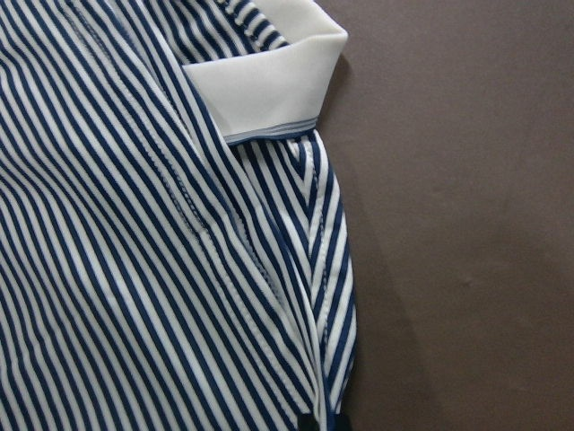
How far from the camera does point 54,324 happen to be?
18.2 cm

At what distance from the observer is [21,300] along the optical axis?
0.619 feet

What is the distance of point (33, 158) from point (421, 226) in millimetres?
176

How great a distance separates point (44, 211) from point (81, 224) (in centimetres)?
2.1

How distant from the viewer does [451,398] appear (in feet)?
0.495

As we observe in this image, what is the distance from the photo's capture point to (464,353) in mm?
152

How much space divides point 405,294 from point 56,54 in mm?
193

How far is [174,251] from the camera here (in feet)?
0.578

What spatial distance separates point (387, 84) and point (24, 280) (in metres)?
0.182

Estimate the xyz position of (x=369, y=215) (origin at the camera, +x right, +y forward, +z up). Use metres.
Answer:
(0.033, 0.166, -0.001)

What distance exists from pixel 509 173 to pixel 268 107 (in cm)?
9.7

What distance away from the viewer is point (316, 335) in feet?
0.511

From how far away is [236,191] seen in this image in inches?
6.83

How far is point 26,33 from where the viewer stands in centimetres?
20.3

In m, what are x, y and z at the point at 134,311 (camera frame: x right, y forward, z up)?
(-0.064, 0.172, -0.040)

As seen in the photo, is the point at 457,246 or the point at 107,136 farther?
the point at 107,136

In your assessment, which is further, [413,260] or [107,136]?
[107,136]

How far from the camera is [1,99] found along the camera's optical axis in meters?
0.202

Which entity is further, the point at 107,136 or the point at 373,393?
the point at 107,136

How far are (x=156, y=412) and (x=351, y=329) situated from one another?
0.281 feet

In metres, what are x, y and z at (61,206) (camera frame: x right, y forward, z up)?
(-0.103, 0.188, 0.004)
